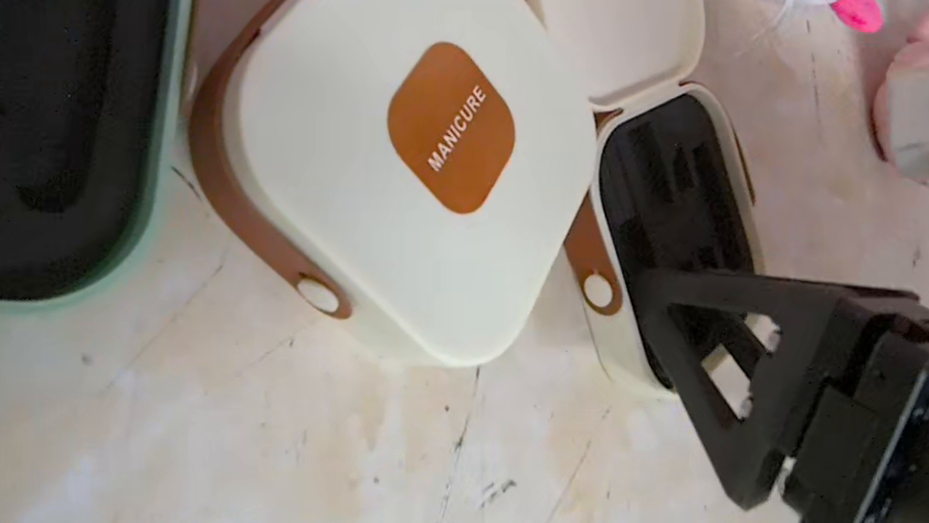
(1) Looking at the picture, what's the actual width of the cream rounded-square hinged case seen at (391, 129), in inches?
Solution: 4.1 inches
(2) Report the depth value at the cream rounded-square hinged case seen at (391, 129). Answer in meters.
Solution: 0.191 meters
